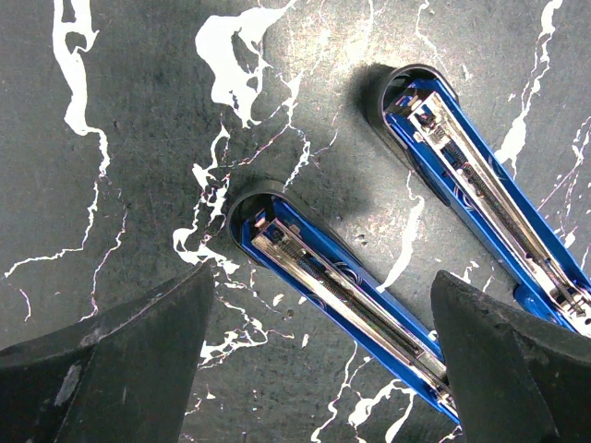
Note to self: check how much farther pixel column 105, row 331 is from the camera than pixel column 562, row 393.
approximately 2.6 cm
Which is closer: pixel column 421, row 363, pixel column 5, row 220?
pixel column 5, row 220
Tell me the distance from the viewpoint to pixel column 30, row 268.
approximately 17.0 cm
How long would a straight line from pixel column 5, row 220 to pixel column 30, row 268 be?
approximately 2.2 cm
